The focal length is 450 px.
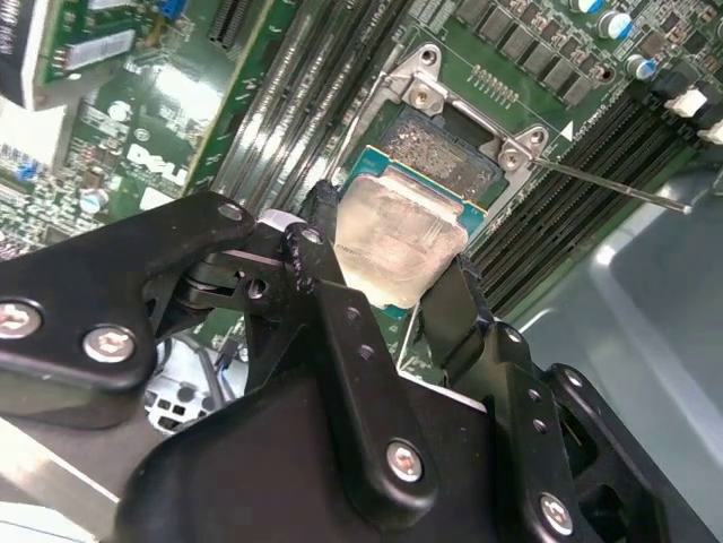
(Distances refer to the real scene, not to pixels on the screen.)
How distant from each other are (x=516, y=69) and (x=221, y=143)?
0.379 feet

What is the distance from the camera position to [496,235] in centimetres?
21.0

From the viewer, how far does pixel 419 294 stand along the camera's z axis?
156 mm

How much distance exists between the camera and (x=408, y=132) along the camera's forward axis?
181mm

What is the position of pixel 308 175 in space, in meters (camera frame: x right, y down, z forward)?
(-0.022, -0.040, 0.193)

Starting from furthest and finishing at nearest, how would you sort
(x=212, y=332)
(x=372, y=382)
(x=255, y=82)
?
(x=212, y=332) > (x=255, y=82) > (x=372, y=382)

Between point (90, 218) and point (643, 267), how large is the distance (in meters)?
0.25

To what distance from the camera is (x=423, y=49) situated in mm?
164

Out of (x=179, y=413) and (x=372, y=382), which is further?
(x=179, y=413)

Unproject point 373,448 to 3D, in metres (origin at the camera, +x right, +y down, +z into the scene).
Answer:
(0.002, 0.024, 0.061)

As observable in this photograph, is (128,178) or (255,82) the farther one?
(128,178)

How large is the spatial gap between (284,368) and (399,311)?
7.9 centimetres

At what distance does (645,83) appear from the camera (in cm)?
16.9

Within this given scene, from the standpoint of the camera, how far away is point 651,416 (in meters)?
0.16

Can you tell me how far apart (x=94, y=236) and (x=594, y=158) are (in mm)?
187

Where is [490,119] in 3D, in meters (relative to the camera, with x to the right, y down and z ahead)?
(0.053, -0.060, 0.180)

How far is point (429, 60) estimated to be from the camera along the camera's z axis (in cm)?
16.8

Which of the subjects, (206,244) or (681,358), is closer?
(206,244)

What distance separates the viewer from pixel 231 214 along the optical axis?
0.10 metres

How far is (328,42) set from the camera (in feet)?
0.54

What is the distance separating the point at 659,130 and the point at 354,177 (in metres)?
0.13

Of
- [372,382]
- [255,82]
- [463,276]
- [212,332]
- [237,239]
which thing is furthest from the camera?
[212,332]
